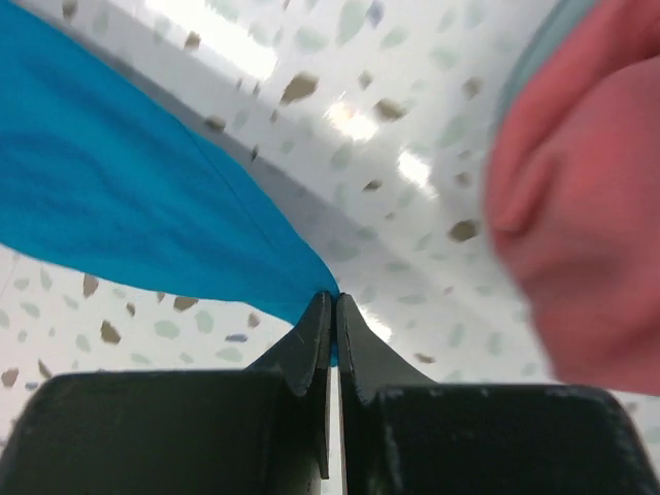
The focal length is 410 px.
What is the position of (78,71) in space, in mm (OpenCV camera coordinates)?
(-165, -116, 255)

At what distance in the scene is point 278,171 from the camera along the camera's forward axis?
0.270 m

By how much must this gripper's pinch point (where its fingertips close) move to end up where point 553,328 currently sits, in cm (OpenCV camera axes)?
(8.6, 1.1, 0.8)

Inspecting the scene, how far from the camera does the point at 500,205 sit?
6.61 inches

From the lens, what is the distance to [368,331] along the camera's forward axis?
0.343 feet

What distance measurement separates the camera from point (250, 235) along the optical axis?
0.269m

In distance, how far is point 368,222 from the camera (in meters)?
0.273

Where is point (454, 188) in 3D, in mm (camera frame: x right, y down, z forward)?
(75, -43, 263)

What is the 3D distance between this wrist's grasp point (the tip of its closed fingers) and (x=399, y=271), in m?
0.137

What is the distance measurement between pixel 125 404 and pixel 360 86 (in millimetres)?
252

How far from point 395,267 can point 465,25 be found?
15.6 cm

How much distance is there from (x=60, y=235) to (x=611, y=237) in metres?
0.321

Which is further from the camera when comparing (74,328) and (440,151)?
(74,328)

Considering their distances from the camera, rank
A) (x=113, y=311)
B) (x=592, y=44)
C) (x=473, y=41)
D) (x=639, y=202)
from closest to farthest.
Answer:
(x=639, y=202) → (x=592, y=44) → (x=473, y=41) → (x=113, y=311)

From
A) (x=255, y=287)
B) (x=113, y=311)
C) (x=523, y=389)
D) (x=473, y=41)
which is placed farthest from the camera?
(x=113, y=311)

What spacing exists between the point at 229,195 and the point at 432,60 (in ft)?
0.501

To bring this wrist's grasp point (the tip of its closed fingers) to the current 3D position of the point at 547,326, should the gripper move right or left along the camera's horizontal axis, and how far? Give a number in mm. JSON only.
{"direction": "right", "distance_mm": 85}

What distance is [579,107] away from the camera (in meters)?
0.156

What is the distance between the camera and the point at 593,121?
5.67 inches

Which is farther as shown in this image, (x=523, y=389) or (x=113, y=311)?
(x=113, y=311)

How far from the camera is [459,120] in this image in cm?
25.3

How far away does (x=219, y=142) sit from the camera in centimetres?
26.9

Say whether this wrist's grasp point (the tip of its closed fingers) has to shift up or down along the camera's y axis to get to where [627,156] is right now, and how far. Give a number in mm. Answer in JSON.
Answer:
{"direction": "up", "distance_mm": 50}

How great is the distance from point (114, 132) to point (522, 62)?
0.849ft

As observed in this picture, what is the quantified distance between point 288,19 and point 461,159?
139 mm

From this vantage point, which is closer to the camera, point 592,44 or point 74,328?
point 592,44

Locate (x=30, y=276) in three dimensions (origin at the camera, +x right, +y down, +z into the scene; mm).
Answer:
(-233, 17, 304)
